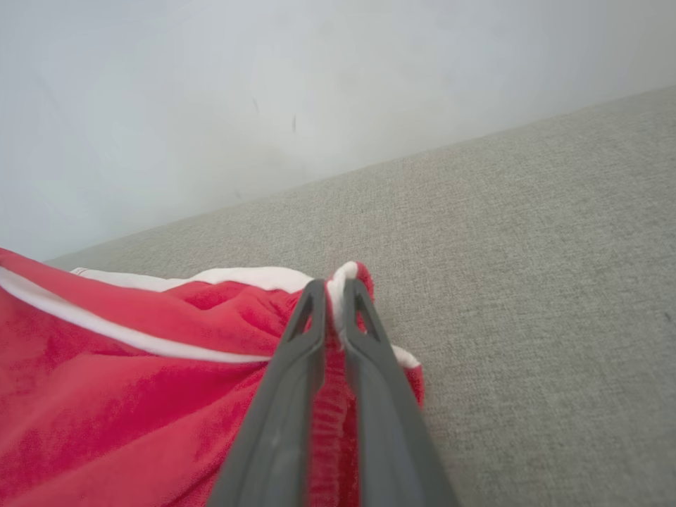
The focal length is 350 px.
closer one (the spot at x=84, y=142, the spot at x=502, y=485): the spot at x=502, y=485
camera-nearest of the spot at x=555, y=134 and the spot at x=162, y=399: the spot at x=162, y=399
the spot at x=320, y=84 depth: 366 millimetres
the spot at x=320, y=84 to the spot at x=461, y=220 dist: 261 millimetres
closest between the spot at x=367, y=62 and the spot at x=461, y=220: the spot at x=461, y=220
